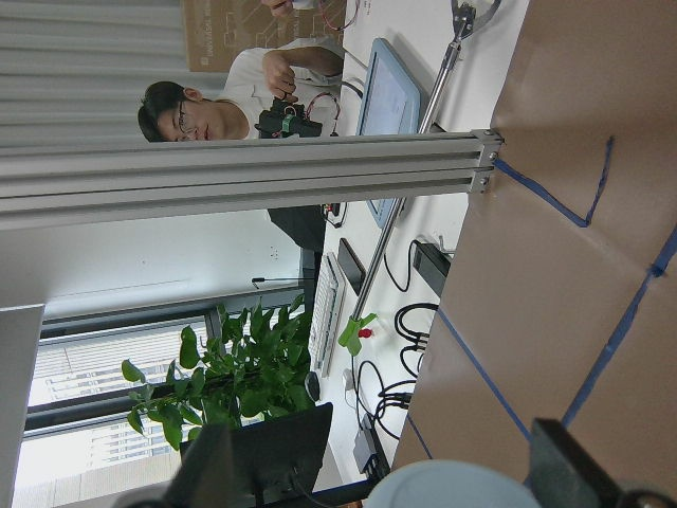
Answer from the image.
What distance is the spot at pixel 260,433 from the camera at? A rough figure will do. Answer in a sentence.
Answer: The camera is separated from the spot at pixel 260,433 by 99 cm.
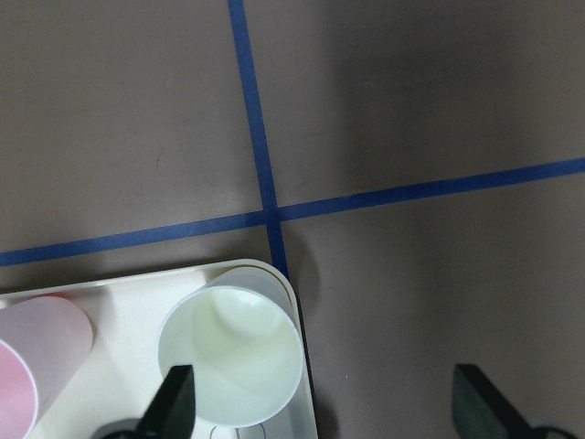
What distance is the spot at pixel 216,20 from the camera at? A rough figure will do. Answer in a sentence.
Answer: The camera is separated from the spot at pixel 216,20 by 27 cm.
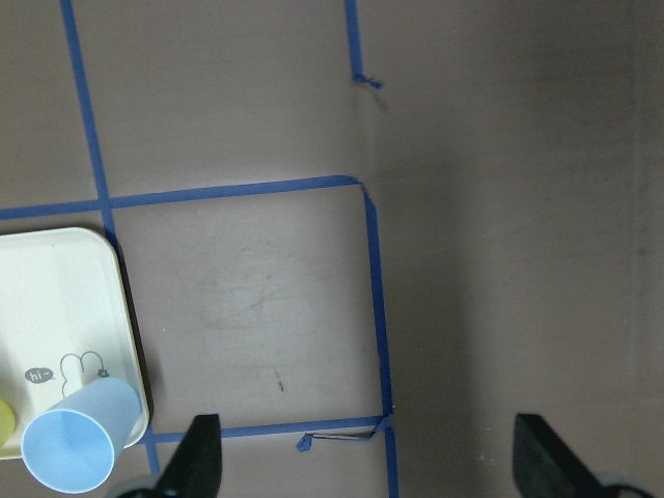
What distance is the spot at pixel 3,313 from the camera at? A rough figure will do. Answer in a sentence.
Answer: The camera is separated from the spot at pixel 3,313 by 46 cm.
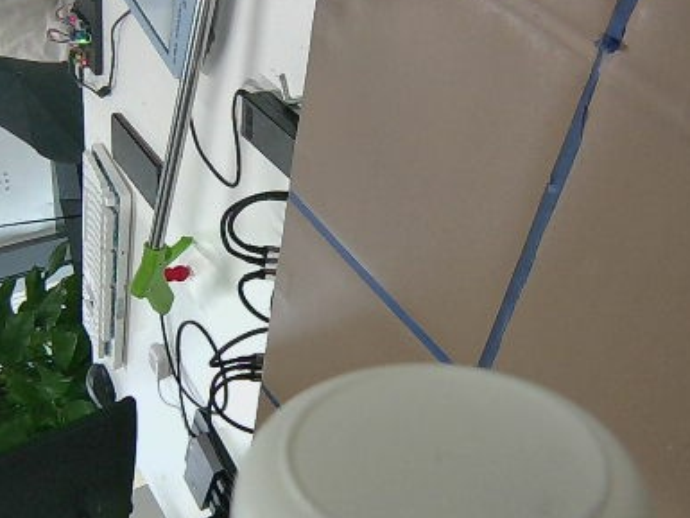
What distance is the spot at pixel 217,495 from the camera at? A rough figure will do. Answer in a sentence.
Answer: The camera is separated from the spot at pixel 217,495 by 121 cm.
